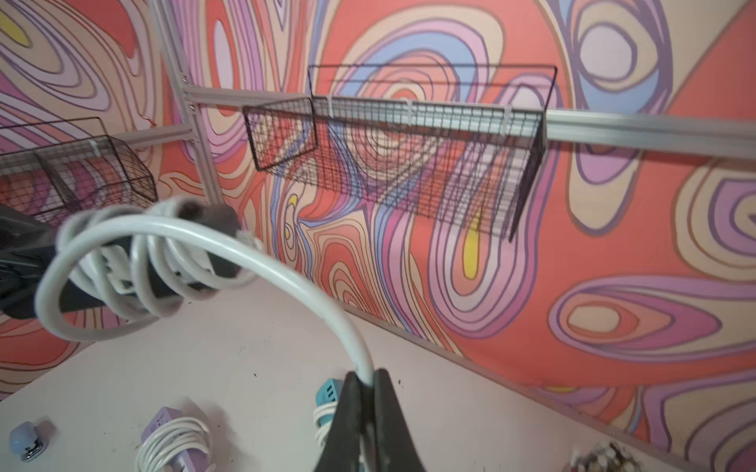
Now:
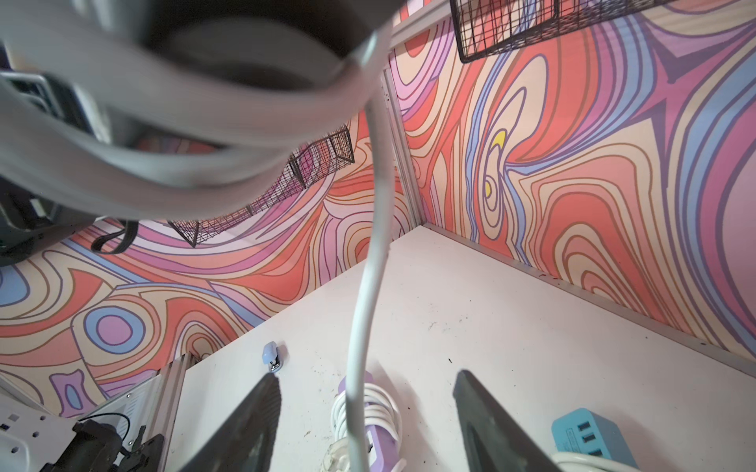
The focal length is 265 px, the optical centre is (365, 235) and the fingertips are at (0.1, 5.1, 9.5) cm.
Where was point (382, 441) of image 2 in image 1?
[193, 458]
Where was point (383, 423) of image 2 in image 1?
[194, 444]
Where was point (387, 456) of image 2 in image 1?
[198, 467]
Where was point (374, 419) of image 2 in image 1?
[186, 444]
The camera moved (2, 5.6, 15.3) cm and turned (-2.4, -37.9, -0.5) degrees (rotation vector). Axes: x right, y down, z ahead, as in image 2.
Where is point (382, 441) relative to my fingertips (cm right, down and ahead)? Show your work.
In image 1: (193, 458)
Lens distortion: small, but non-square pixels can throw off triangulation
Estimated depth ≈ 29.6 cm
Right of the camera ≈ 1.9 cm
Down from the camera ≈ 21.5 cm
From the fingertips = (right, down, depth) - fingertips = (1.9, 21.5, 29.6) - (0.1, 5.1, 9.5) = (1.8, 16.4, 20.1) cm
Is that point where the fingertips would close? no
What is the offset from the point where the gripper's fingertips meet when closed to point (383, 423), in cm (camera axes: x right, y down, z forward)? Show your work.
In image 1: (194, 444)
Lens distortion: small, but non-square pixels can throw off triangulation
Estimated depth ≈ 31.1 cm
Right of the camera ≈ 2.1 cm
Down from the camera ≈ 20.6 cm
From the fingertips = (right, down, depth) - fingertips = (2.1, 20.6, 31.1) - (0.1, 5.1, 9.5) = (2.0, 15.5, 21.6) cm
Is that point where the fingertips would close? no
